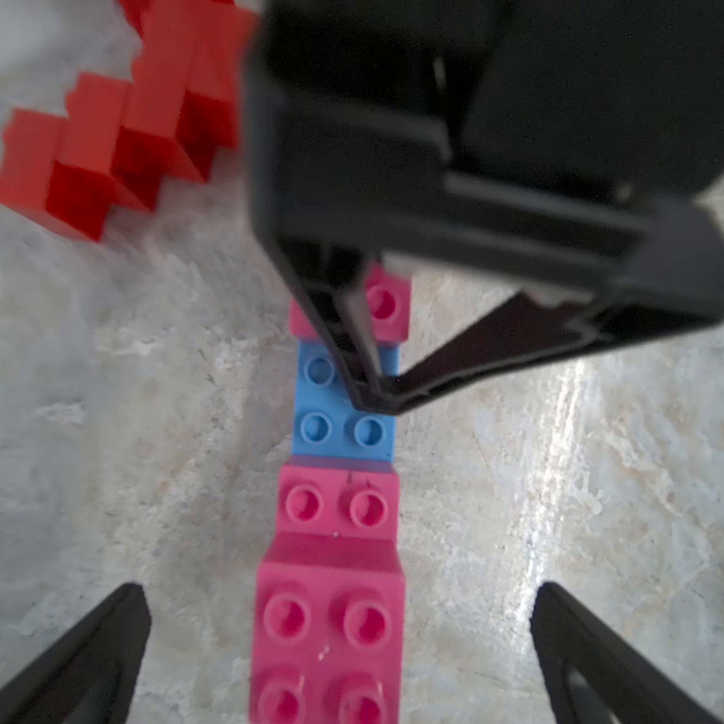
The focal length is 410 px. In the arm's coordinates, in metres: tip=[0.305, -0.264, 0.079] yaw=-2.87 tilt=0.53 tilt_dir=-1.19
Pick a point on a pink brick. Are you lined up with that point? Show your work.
Pink brick: pixel (331, 584)
Where the gripper would land: (341, 597)
Offset right in the image ≈ -0.002 m
Offset up in the image ≈ 0.007 m
Image right, in the arm's axes = (cos(yaw), sin(yaw)) = (cos(-2.87), sin(-2.87)) = (-0.963, -0.268)
Image up, in the arm's axes = (-sin(yaw), cos(yaw)) = (0.268, -0.963)
Move = offset right * image right + offset up * image up = -0.002 * (-0.963, -0.268) + 0.007 * (0.268, -0.963) = (0.004, -0.006) m
Goal = tip + move = (0.305, -0.264) + (0.004, -0.006) = (0.309, -0.270) m
Length of the move = sqrt(0.004^2 + (-0.006)^2) = 0.007 m
Lined up (within 0.02 m)? 0.007 < 0.02, so yes
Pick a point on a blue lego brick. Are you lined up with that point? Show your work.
Blue lego brick: pixel (335, 431)
Where the gripper would land: (341, 597)
Offset right in the image ≈ -0.004 m
Offset up in the image ≈ 0.034 m
Image right, in the arm's axes = (cos(yaw), sin(yaw)) = (cos(-2.87), sin(-2.87)) = (-0.963, -0.268)
Image up, in the arm's axes = (-sin(yaw), cos(yaw)) = (0.268, -0.963)
Move = offset right * image right + offset up * image up = -0.004 * (-0.963, -0.268) + 0.034 * (0.268, -0.963) = (0.013, -0.032) m
Goal = tip + move = (0.305, -0.264) + (0.013, -0.032) = (0.318, -0.296) m
Length of the move = sqrt(0.013^2 + (-0.032)^2) = 0.035 m
Lined up (within 0.02 m)? 0.035 >= 0.02, so no
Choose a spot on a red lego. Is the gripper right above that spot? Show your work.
Red lego: pixel (37, 187)
Where the gripper would land: (341, 597)
Offset right in the image ≈ -0.105 m
Offset up in the image ≈ 0.111 m
Image right, in the arm's axes = (cos(yaw), sin(yaw)) = (cos(-2.87), sin(-2.87)) = (-0.963, -0.268)
Image up, in the arm's axes = (-sin(yaw), cos(yaw)) = (0.268, -0.963)
Move = offset right * image right + offset up * image up = -0.105 * (-0.963, -0.268) + 0.111 * (0.268, -0.963) = (0.131, -0.079) m
Goal = tip + move = (0.305, -0.264) + (0.131, -0.079) = (0.436, -0.343) m
Length of the move = sqrt(0.131^2 + (-0.079)^2) = 0.153 m
Lined up (within 0.02 m)? 0.153 >= 0.02, so no
